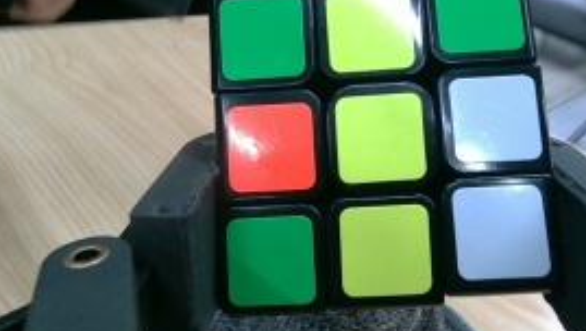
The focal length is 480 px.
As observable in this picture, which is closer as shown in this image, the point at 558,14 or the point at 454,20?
the point at 454,20

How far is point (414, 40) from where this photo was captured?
8.2 centimetres

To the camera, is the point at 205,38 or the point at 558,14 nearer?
the point at 205,38

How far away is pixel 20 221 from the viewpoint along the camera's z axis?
0.849 feet

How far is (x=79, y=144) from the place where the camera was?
1.050 ft

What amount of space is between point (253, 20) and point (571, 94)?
2855 mm

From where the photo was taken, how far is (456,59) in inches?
3.17

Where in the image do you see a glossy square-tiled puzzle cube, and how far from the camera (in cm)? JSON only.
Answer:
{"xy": [380, 140], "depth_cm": 8.2}

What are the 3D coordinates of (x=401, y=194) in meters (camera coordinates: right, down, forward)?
(0.019, 0.005, 0.082)

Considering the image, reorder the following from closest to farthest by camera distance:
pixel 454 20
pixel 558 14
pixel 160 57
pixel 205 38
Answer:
pixel 454 20 → pixel 160 57 → pixel 205 38 → pixel 558 14

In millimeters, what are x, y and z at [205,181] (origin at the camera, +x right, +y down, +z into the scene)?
(-14, 3, 81)

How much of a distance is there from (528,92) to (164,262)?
0.217ft

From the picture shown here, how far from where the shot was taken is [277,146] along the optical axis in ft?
0.28

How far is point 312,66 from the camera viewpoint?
0.278 feet

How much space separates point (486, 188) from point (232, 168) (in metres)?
0.04

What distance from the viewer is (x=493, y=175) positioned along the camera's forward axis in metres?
0.08

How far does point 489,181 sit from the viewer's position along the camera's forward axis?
7.9cm

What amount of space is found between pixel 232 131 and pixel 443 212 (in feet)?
0.13
